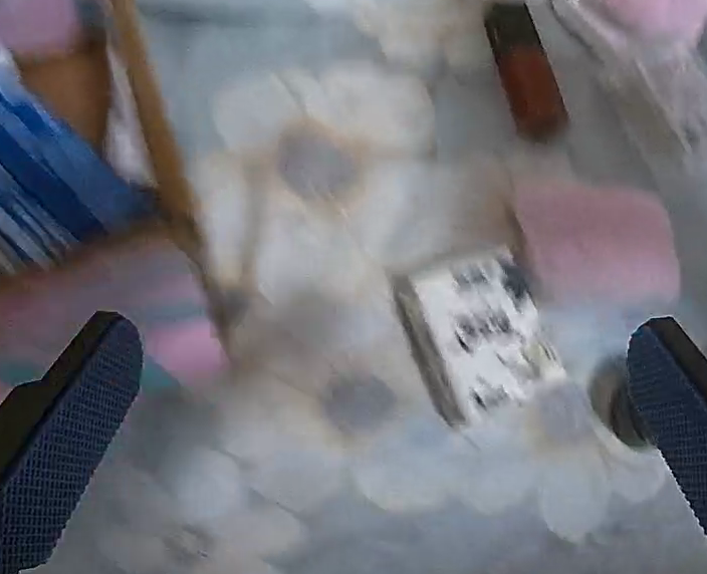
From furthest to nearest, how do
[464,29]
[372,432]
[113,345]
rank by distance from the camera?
[464,29] > [372,432] > [113,345]

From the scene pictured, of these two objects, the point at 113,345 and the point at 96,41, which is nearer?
the point at 113,345

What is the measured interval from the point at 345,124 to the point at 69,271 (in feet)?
0.577

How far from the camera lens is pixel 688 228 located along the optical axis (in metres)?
0.305

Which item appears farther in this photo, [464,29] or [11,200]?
[464,29]

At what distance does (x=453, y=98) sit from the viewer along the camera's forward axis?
1.039ft

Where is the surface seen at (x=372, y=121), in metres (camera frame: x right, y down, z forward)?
(0.009, -0.083, 0.306)

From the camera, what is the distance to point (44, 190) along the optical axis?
0.215 metres

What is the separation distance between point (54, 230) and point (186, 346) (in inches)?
2.58

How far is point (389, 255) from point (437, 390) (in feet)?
0.216

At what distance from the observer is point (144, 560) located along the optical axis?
0.741ft

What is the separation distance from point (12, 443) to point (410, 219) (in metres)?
0.233

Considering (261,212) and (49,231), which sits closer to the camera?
(49,231)

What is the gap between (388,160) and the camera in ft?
0.985

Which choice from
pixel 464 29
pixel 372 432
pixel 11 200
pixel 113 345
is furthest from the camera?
pixel 464 29

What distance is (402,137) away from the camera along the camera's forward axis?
0.305 m

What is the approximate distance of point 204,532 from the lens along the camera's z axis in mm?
234

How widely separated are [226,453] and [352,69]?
0.203 metres

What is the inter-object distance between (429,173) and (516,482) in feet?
0.502

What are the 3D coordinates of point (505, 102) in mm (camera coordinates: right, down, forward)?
(83, -99, 320)

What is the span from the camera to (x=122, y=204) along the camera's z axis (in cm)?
22.3

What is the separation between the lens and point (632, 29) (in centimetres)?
32.2

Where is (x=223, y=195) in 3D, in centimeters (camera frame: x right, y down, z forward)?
(-6.1, -4.2, 28.3)
